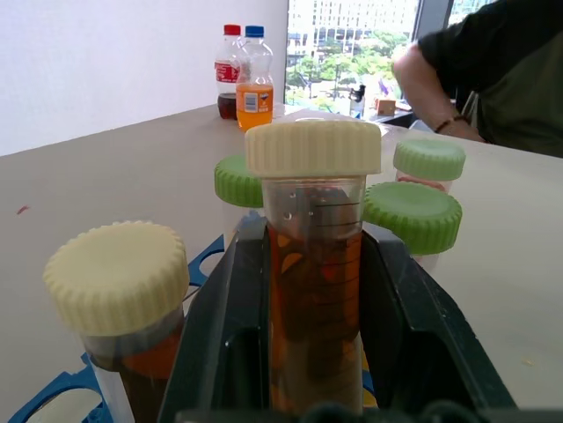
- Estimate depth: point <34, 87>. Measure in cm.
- about 59.6 cm
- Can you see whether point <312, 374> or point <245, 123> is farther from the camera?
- point <245, 123>
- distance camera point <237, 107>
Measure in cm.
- about 62.3 cm
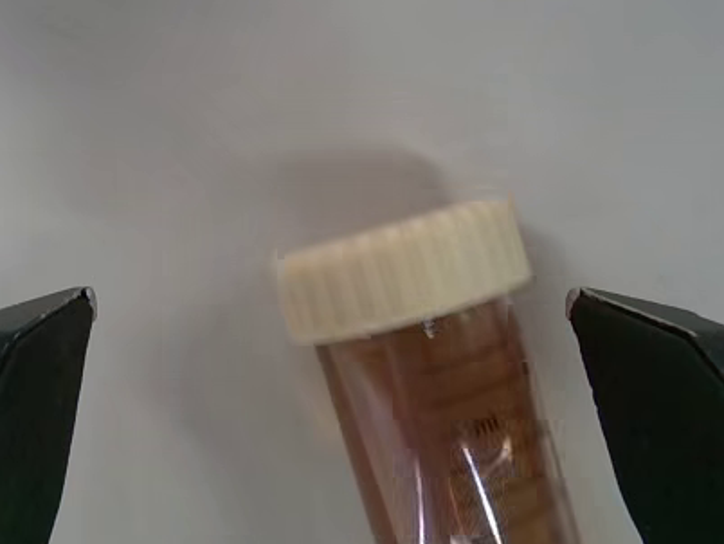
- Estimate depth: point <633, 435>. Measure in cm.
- about 9.0 cm
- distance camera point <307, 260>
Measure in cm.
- about 10.5 cm
